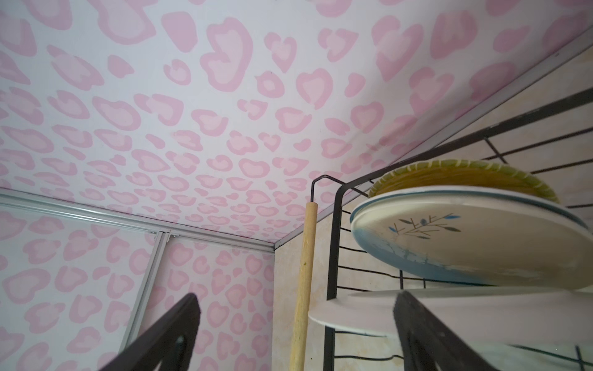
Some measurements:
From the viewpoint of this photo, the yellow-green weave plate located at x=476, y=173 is 186mm away.
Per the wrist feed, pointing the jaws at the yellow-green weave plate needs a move up.
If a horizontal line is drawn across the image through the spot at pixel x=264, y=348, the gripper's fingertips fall above it.
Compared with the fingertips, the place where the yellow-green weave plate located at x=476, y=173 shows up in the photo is higher.
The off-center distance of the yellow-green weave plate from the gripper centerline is 165mm right.
